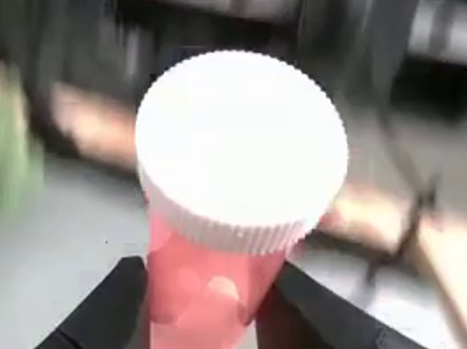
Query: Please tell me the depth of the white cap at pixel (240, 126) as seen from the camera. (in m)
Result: It's roughly 0.068 metres from the lens.
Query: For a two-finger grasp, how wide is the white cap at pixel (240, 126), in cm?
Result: Probably around 2.4 centimetres.
